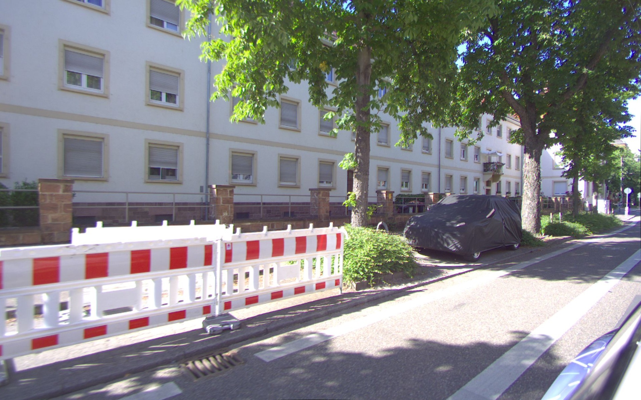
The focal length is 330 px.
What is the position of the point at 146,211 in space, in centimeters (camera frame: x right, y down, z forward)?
(-679, 59, 1328)

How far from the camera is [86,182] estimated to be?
39.4ft

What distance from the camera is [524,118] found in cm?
1310

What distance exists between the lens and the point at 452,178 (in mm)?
29228

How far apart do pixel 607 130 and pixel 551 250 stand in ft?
47.9

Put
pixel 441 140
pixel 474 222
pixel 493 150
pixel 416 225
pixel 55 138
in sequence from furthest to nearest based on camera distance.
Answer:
pixel 493 150 > pixel 441 140 > pixel 55 138 > pixel 416 225 > pixel 474 222

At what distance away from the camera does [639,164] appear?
245ft

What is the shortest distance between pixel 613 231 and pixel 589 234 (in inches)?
97.5

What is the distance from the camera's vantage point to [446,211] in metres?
9.12

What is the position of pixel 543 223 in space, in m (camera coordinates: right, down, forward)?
(8.98, 1.02, 13.09)

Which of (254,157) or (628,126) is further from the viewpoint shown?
(628,126)

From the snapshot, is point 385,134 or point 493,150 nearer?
point 385,134

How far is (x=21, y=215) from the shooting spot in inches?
333

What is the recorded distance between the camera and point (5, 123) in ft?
34.7

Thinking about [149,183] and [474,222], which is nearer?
[474,222]

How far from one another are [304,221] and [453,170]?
73.1 ft

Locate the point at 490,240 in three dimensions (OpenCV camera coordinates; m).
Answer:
(4.64, 1.13, 8.83)

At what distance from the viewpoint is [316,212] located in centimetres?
1133

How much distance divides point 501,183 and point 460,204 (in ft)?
103

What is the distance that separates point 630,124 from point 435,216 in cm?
2113

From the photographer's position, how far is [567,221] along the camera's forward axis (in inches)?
542

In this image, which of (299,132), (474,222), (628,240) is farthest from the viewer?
(299,132)

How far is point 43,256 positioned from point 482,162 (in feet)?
116
